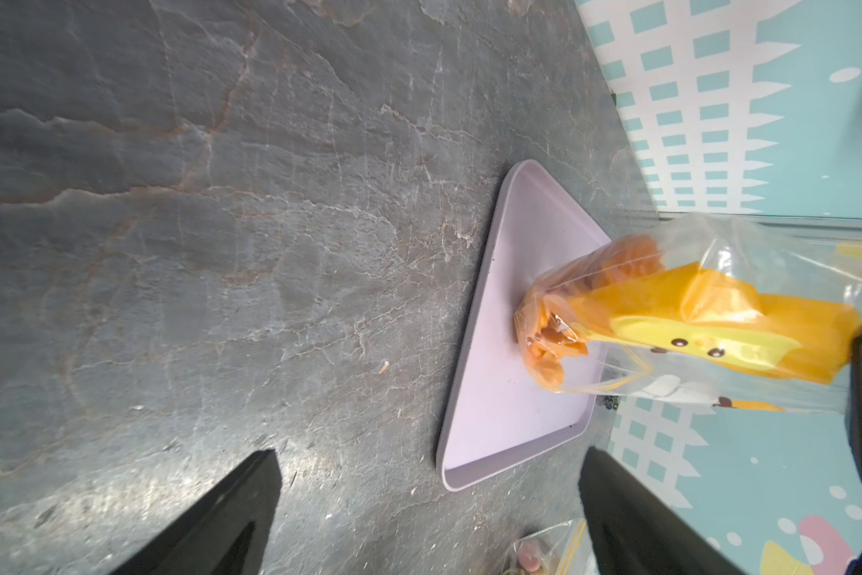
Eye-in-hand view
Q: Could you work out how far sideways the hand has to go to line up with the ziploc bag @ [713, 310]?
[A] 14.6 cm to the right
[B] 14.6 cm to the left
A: [A]
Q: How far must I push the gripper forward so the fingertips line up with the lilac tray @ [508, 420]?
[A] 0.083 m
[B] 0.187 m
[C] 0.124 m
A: [B]
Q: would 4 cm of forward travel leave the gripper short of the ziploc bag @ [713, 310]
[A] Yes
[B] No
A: [A]
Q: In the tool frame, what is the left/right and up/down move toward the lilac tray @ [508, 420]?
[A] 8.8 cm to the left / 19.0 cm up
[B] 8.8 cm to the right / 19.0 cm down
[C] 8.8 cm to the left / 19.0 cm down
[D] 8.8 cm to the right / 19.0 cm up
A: [B]
